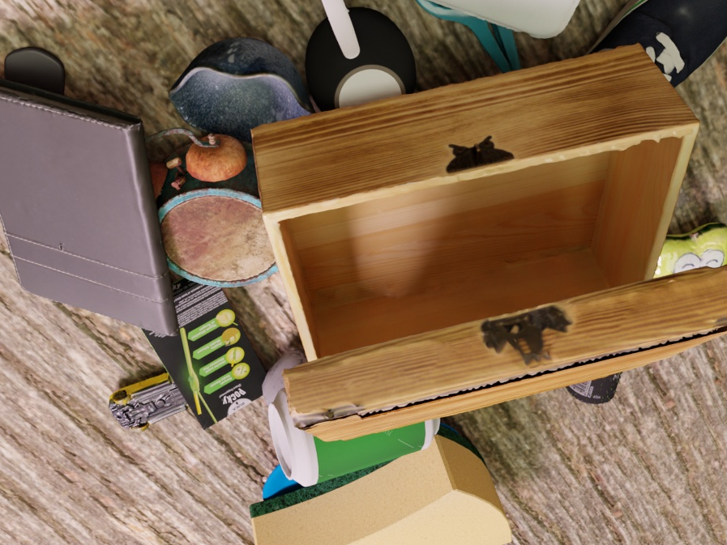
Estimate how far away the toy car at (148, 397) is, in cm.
75.3
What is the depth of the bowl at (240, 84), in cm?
57.2
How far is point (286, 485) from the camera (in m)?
0.801
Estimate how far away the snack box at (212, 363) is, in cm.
71.4
